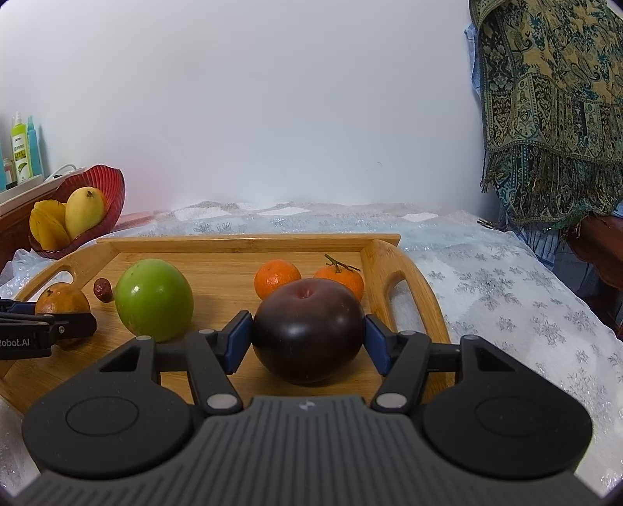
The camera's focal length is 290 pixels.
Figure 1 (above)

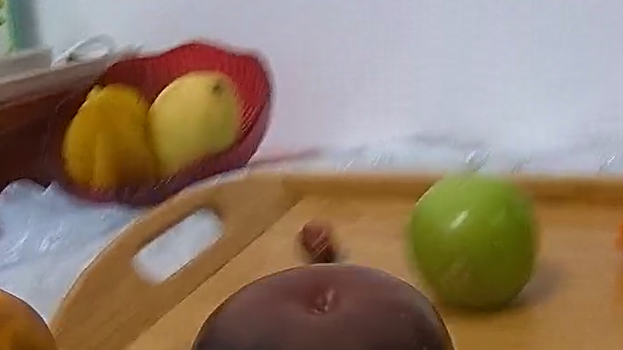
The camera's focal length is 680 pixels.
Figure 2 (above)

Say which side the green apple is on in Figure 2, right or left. Right
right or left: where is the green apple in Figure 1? Left
